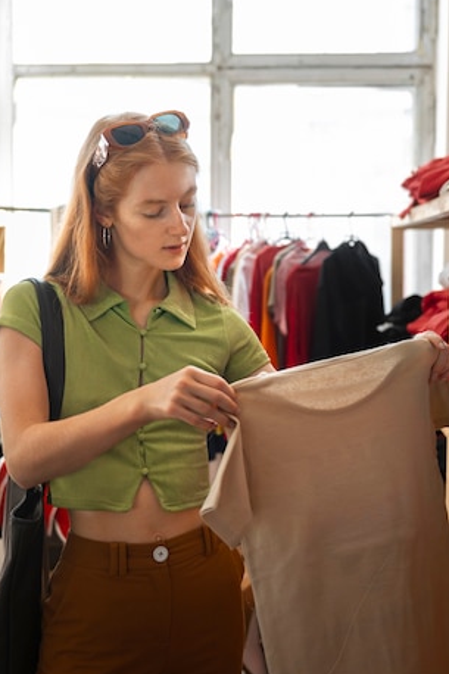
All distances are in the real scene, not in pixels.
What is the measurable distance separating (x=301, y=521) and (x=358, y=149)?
317 cm

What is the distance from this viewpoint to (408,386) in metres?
1.34

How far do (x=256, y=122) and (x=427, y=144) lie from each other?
92 centimetres

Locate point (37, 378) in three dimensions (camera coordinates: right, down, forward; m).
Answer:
(-0.31, 0.07, 1.28)

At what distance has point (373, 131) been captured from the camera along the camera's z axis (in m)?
4.11

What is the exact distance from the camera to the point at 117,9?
13.3 ft

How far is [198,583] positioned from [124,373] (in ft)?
1.25

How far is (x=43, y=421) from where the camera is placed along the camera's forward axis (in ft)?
4.17

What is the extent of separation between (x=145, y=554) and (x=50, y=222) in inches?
98.9

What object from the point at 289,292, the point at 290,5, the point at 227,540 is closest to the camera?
the point at 227,540

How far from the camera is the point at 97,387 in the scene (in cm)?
134

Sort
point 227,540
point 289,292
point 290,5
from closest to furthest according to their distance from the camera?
point 227,540, point 289,292, point 290,5

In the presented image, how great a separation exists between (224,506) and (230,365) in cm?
36

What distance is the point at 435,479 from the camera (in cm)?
137

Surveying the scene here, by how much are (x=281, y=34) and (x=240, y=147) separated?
646 millimetres

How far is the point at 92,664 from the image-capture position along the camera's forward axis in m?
1.29

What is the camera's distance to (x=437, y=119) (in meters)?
3.98

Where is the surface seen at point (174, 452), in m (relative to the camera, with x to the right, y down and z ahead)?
(-0.09, 0.20, 1.38)

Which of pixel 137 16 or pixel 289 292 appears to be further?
pixel 137 16

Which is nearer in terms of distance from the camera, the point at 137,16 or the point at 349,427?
the point at 349,427

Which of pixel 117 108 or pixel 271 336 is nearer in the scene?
pixel 271 336

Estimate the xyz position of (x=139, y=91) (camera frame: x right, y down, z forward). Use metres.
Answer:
(-0.47, -1.34, 4.14)

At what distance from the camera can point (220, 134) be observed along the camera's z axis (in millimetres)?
4107
